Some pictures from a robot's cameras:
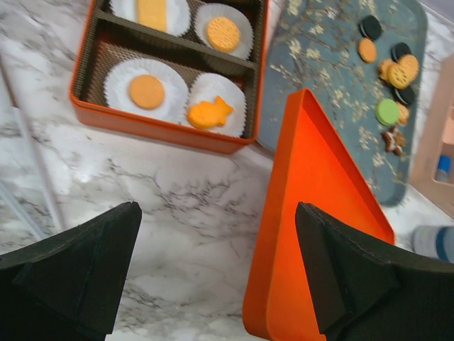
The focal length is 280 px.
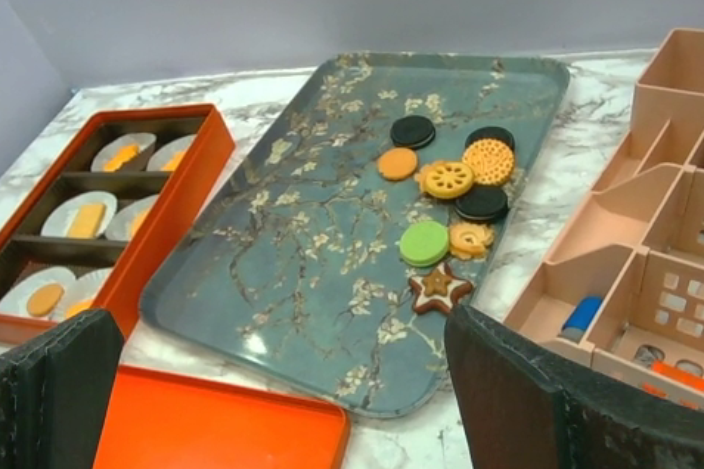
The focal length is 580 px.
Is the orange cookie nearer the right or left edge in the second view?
right
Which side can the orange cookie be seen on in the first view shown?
left
